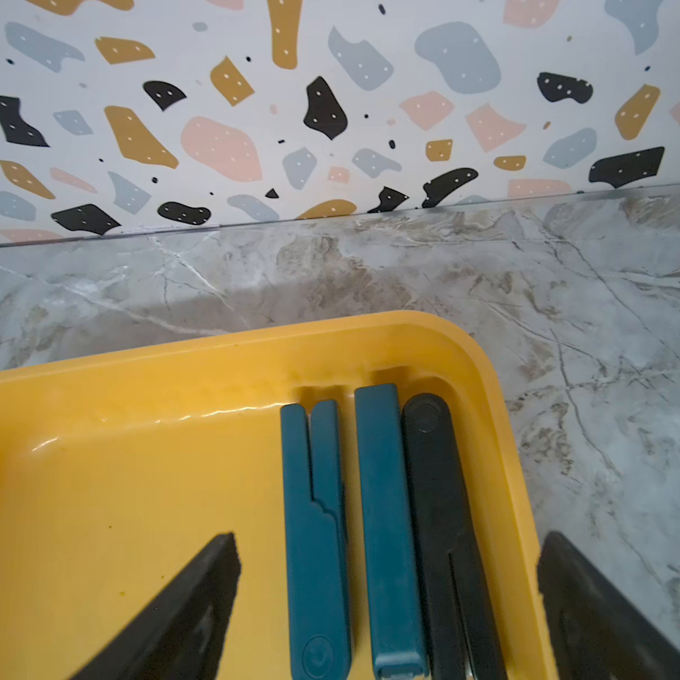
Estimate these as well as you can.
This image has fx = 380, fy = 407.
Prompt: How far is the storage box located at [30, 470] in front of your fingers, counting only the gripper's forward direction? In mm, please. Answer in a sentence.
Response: The approach depth from the fingertips to the storage box located at [30, 470] is about 143 millimetres.

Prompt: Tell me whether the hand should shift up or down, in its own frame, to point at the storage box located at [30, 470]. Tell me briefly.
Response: Shift down.

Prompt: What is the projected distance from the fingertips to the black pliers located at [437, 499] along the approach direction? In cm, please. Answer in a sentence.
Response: For the fingertips to be even with the black pliers located at [437, 499], the arm must advance 9.3 centimetres.

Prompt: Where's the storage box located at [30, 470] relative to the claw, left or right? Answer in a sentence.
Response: Aligning the TCP with the storage box located at [30, 470] requires a shift to the left.

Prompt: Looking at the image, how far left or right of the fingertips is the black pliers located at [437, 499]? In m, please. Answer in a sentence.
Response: To line the gripper up with the black pliers located at [437, 499], it needs to move 0.026 metres to the right.

